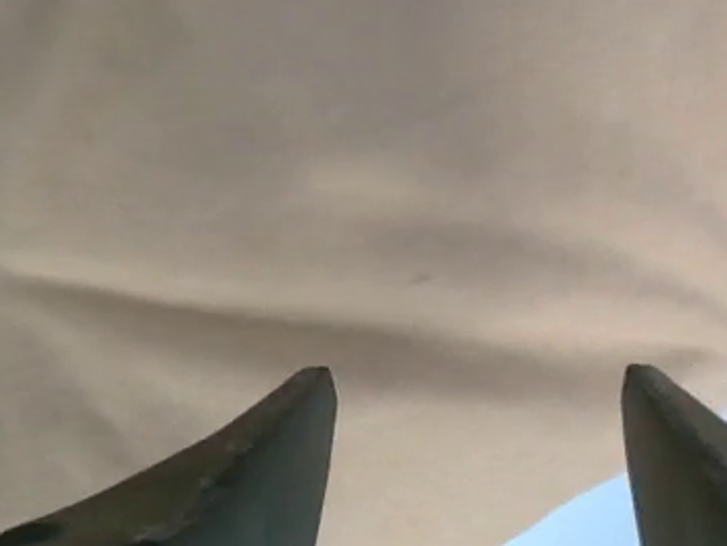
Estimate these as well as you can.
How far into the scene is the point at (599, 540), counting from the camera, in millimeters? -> Approx. 331 millimeters.
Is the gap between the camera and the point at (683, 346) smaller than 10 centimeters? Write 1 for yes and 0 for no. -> 0
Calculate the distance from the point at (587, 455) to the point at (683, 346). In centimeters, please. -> Approx. 4.1 centimeters.
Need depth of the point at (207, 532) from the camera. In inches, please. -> Approx. 3.3 inches.
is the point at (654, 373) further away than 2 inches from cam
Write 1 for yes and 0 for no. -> 1
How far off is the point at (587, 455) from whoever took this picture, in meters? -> Approx. 0.219 meters.
